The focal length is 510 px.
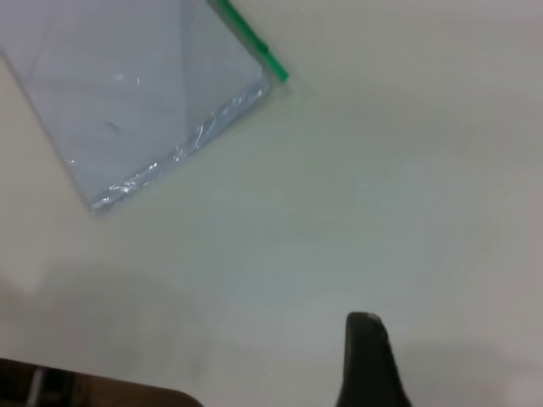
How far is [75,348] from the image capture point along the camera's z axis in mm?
471

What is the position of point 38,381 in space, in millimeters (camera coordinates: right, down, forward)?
(-205, 157, 467)

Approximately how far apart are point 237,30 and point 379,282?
0.289m

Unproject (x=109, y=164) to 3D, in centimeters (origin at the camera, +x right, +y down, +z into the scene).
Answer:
(-15.5, -4.2, 51.1)

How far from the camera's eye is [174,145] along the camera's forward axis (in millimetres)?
507

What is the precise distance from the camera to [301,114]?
1.633 feet

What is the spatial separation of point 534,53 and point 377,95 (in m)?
0.149

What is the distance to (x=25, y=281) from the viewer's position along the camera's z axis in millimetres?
494

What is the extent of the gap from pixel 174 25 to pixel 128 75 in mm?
71

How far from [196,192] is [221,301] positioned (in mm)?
106

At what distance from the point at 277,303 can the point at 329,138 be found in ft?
0.530

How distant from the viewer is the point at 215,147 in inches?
19.72

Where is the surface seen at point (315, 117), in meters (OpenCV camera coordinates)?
(0.046, -0.087, 0.495)

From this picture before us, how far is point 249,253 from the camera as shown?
470 mm

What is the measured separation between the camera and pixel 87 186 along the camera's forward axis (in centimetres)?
50.9

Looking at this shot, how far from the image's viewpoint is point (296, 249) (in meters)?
0.465

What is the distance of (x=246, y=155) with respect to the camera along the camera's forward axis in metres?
0.495

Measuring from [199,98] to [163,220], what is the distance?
12.8 cm
